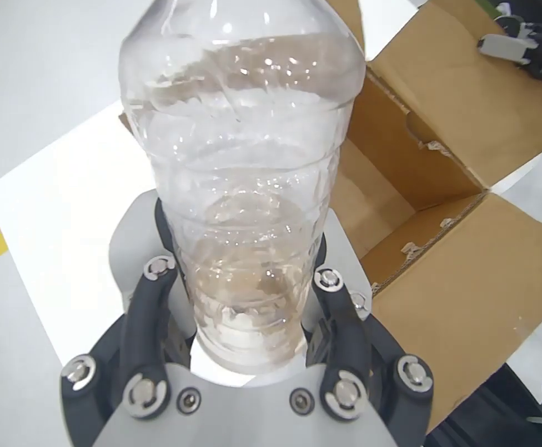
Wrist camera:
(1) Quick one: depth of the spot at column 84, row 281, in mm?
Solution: 460 millimetres
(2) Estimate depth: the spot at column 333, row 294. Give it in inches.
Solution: 3.5 inches
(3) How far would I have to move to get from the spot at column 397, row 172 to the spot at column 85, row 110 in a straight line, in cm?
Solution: 138.4 centimetres
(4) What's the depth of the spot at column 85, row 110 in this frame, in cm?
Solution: 116.3 centimetres
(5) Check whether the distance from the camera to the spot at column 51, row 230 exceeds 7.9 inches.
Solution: yep
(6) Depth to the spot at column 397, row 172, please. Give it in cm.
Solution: 46.4 centimetres
